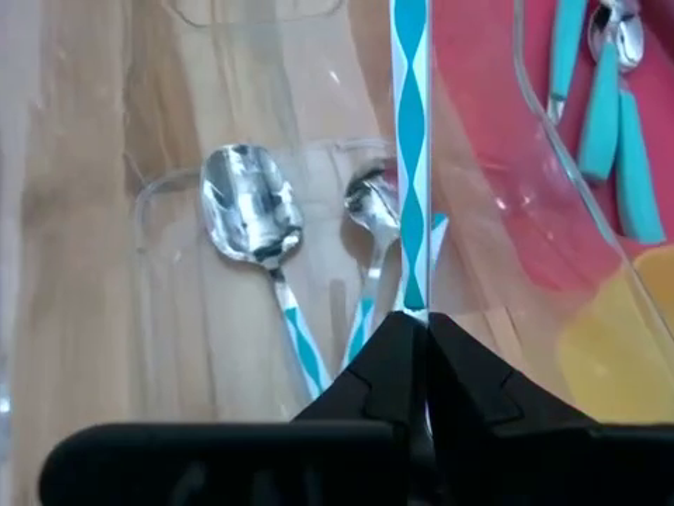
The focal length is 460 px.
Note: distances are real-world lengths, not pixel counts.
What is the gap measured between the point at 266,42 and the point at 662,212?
0.840 feet

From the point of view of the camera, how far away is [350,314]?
20.4 cm

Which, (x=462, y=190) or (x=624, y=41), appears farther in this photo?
(x=624, y=41)

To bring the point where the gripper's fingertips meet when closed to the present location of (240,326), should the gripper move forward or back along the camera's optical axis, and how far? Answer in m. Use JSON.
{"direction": "forward", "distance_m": 0.096}

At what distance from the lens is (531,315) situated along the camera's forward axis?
215mm

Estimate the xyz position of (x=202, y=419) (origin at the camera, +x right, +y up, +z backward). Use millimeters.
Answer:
(-54, -67, -187)

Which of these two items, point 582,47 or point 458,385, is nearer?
point 458,385

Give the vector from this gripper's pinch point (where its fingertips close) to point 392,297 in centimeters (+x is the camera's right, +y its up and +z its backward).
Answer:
(0.6, 0.0, -9.5)

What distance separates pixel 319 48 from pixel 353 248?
0.141 metres

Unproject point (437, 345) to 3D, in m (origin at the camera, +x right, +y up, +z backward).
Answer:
(0.019, -0.017, -0.085)

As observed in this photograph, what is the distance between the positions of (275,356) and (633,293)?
0.468 feet

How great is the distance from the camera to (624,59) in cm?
29.0

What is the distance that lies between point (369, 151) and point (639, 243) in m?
0.155

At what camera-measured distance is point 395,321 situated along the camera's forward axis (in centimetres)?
9.8

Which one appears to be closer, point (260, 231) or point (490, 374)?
point (490, 374)

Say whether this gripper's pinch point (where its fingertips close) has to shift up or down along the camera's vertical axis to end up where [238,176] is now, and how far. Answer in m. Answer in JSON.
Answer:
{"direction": "up", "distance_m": 0.055}

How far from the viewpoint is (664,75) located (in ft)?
0.975

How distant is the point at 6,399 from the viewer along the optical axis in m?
0.187

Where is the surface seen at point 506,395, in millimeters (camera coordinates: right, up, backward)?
(25, -21, -64)

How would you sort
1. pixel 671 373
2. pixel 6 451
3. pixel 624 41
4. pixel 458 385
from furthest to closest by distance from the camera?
pixel 624 41, pixel 671 373, pixel 6 451, pixel 458 385

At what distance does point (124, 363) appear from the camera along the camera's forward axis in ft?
0.640

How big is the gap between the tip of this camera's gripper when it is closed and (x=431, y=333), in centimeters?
1.7

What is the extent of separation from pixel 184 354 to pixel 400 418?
15.7 centimetres

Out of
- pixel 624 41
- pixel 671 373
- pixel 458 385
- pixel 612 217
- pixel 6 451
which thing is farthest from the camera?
pixel 624 41

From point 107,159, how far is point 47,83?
63mm

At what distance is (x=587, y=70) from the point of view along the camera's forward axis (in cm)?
29.1

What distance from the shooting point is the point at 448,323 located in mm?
96
